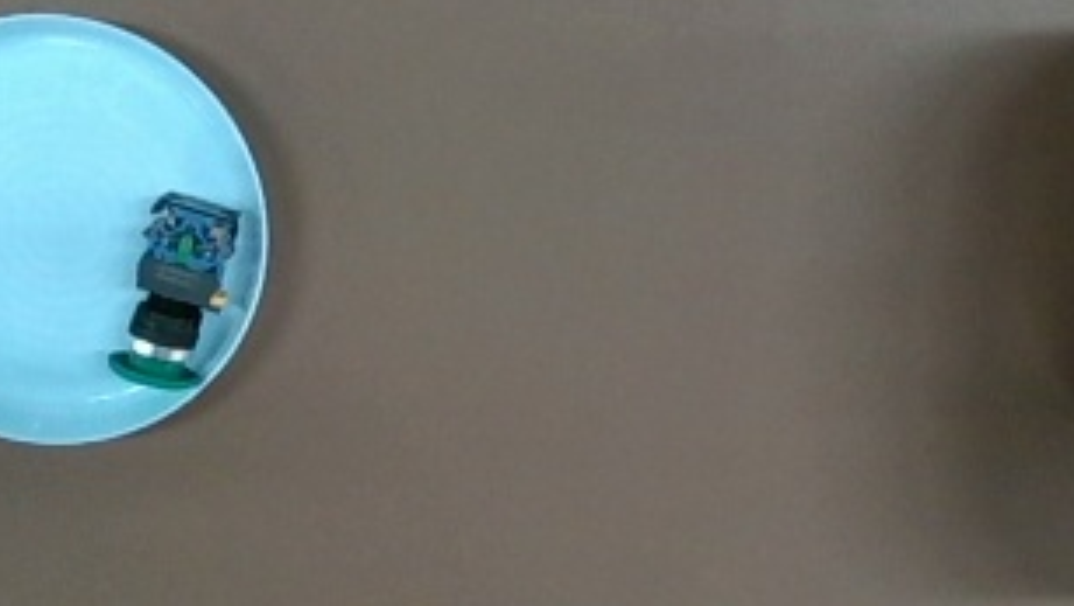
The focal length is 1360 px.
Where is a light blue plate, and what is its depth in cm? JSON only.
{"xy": [5, 169], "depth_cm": 58.8}
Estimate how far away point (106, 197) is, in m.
0.589
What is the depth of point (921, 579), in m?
0.613
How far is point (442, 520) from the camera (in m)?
0.611
